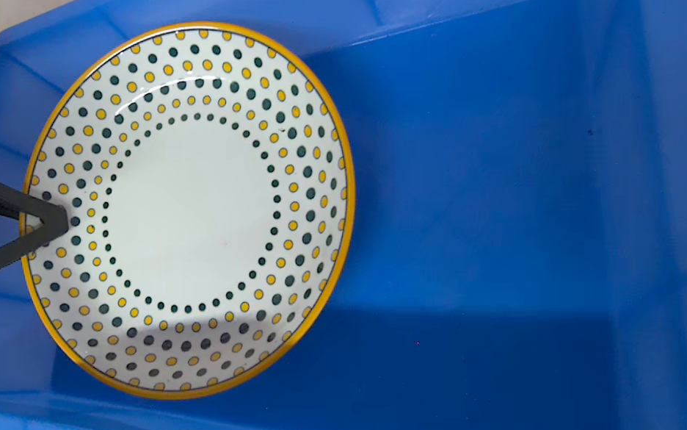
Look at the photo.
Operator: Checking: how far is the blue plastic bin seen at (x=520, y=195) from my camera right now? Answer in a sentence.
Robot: Seen from the camera, the blue plastic bin seen at (x=520, y=195) lies at a depth of 26.8 centimeters.
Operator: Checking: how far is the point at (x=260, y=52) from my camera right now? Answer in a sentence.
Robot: Seen from the camera, the point at (x=260, y=52) lies at a depth of 29.0 centimeters.
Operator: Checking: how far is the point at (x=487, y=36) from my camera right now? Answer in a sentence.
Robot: Seen from the camera, the point at (x=487, y=36) lies at a depth of 29.5 centimeters.
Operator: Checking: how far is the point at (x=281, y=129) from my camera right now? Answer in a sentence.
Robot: Seen from the camera, the point at (x=281, y=129) lies at a depth of 30.2 centimeters.
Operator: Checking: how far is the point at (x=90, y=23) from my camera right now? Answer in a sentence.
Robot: Seen from the camera, the point at (x=90, y=23) lies at a depth of 28.0 centimeters.
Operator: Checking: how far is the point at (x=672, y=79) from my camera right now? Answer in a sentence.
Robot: Seen from the camera, the point at (x=672, y=79) lies at a depth of 17.0 centimeters.
